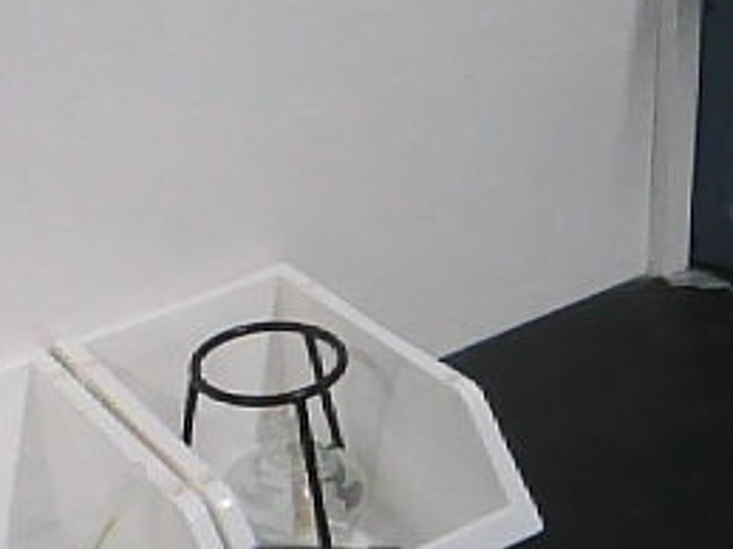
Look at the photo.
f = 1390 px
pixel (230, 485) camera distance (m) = 0.722
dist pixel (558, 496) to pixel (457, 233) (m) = 0.191
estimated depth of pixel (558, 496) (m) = 0.837
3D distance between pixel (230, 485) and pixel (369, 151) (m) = 0.246
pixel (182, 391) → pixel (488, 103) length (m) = 0.277
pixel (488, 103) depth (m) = 0.910
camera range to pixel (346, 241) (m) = 0.880
